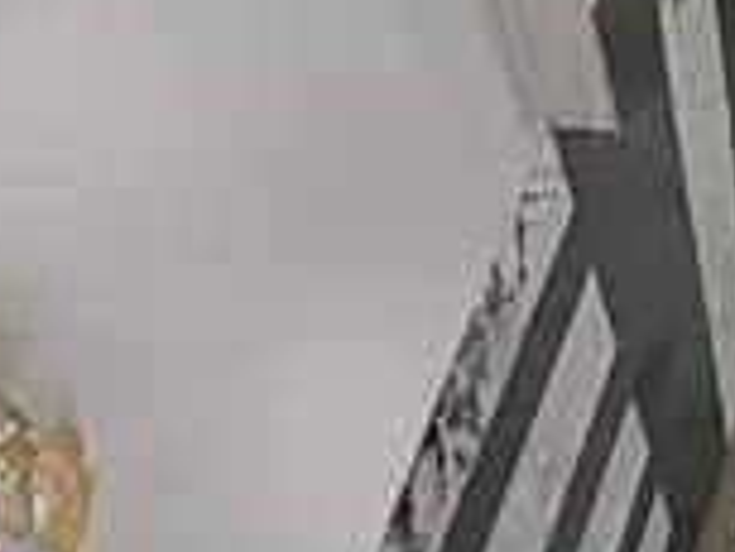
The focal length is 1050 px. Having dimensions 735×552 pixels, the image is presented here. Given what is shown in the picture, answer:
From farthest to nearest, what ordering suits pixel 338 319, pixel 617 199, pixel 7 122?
1. pixel 617 199
2. pixel 338 319
3. pixel 7 122

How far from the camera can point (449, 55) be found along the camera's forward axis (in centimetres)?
49.1

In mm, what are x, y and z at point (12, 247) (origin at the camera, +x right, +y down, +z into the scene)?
(-97, -8, 274)

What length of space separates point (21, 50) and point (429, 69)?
0.798 ft

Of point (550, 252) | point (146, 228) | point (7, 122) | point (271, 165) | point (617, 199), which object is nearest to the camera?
point (7, 122)

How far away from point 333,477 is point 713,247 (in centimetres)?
476.8

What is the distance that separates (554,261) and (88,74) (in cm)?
286.0

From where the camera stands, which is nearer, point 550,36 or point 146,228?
point 146,228

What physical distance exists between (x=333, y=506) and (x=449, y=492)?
2307 mm

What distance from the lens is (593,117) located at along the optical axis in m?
0.59

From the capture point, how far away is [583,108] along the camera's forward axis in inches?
22.80

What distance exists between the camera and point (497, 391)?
9.491 feet

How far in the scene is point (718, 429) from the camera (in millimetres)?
6014

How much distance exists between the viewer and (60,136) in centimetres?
28.3

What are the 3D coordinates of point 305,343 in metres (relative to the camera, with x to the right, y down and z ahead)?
(-0.027, 0.027, 0.424)

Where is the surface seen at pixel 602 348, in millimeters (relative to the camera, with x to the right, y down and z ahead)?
(763, 236, 3691)

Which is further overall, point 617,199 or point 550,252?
point 617,199

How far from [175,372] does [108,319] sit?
0.141 ft

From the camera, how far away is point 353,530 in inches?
19.42

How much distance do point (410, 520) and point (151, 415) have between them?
7.412 feet

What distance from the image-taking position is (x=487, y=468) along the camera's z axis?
2.93m

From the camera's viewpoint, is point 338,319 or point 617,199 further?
point 617,199

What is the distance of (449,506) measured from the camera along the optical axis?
9.007ft
